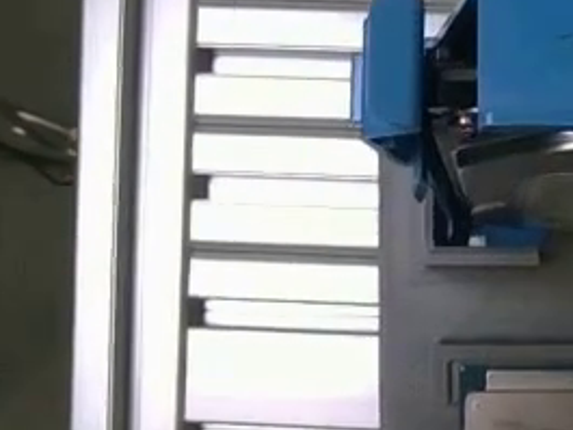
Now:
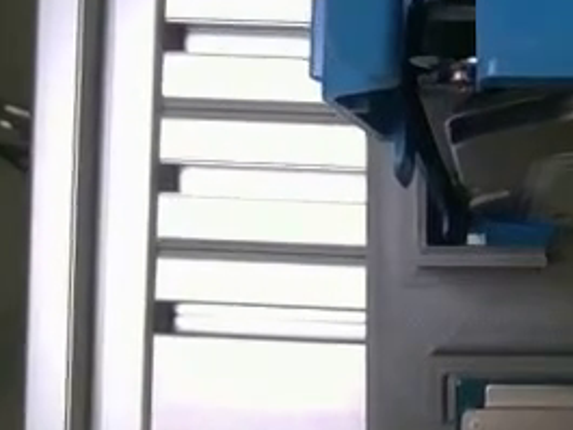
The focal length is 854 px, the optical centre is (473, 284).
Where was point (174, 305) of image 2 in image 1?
[204, 301]
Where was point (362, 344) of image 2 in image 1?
[375, 335]
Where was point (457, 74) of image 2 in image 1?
[462, 119]
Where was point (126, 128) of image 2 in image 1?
[161, 143]
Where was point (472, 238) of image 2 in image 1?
[473, 240]
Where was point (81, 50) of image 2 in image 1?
[121, 73]
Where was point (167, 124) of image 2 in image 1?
[199, 138]
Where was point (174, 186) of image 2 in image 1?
[204, 195]
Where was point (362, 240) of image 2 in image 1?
[375, 242]
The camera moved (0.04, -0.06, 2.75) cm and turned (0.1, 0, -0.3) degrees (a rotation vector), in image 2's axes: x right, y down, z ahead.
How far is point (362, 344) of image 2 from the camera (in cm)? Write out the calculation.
Same point in image 1: (375, 335)
Lens distortion: small
Without the rotation = (375, 335) rotated by (-0.1, 0, 0.3) degrees = (375, 336)
Shift in x = 375 − 362 = 13 px
Pixels from centre = 375 − 473 = -98 px
Depth = (focal length × move right − pixels from centre × move ahead) ÷ shift = (854 × 0.04 − (-98) × 2.75) ÷ 13 = (34.16 − (-269.5)) ÷ 13 = 303.66 ÷ 13 = 23.4 cm
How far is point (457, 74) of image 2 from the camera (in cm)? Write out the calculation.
Same point in image 1: (462, 119)
Lens distortion: small
Without the rotation = (462, 119) rotated by (-0.1, 0, 0.3) degrees = (463, 120)
Shift in y = 120 − 74 = 46 px
Pixels from centre = 120 − 284 = -164 px
Depth = (focal length × move down − pixels from centre × move ahead) ÷ shift = (854 × (-0.06) − (-164) × 2.75) ÷ 46 = (-51.24 − (-451)) ÷ 46 = 399.76 ÷ 46 = 8.7 cm
